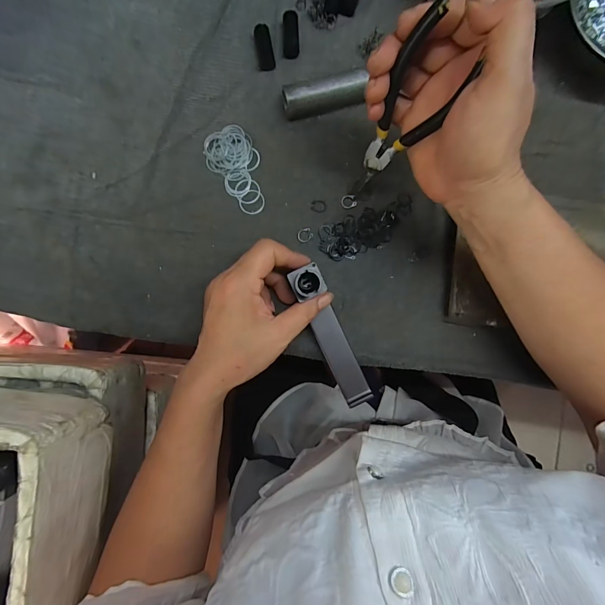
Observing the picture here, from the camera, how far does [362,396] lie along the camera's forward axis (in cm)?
29.4

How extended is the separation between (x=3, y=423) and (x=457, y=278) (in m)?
0.352

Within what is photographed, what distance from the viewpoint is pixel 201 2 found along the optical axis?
0.317m

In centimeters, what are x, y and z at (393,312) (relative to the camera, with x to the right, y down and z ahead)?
(8.2, 0.9, 30.4)

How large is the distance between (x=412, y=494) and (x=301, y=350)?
5.45 inches

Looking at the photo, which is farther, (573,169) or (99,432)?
(573,169)

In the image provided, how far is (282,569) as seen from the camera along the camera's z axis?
0.192 m

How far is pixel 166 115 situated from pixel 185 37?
0.077 metres

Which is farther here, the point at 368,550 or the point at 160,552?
the point at 160,552

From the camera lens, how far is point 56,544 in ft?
0.760

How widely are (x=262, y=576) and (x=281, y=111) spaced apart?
0.353 m

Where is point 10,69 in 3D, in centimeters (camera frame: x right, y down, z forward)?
(-26.2, -20.9, 30.3)

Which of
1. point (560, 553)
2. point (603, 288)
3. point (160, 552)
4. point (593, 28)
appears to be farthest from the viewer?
point (593, 28)

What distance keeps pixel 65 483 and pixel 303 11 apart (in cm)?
44.4

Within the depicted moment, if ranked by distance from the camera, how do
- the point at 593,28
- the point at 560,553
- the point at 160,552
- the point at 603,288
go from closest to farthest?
the point at 560,553 < the point at 603,288 < the point at 160,552 < the point at 593,28

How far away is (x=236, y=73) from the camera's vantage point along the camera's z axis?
12.43 inches

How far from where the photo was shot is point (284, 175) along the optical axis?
31.1 centimetres

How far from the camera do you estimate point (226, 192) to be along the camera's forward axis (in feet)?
1.008

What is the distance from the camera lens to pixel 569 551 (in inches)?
6.51

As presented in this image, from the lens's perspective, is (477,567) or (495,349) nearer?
(477,567)

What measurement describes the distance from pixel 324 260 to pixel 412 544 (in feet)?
0.703

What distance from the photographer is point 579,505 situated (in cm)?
19.3

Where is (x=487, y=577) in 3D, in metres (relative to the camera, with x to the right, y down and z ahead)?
(0.095, 0.142, 0.174)
